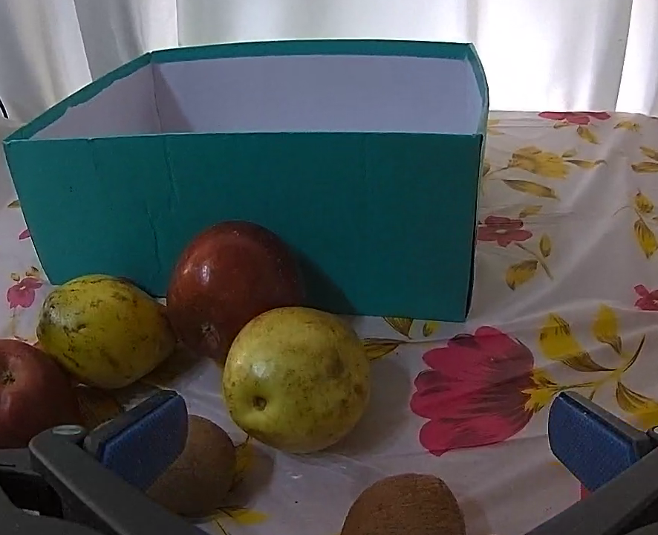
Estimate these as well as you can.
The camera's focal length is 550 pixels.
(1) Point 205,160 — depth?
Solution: 27.7cm
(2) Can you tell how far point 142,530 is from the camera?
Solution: 6.2cm
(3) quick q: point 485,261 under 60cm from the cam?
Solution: yes
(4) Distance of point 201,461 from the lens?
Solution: 20.8cm
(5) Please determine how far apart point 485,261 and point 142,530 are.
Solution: 32.0cm
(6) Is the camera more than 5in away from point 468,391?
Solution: yes
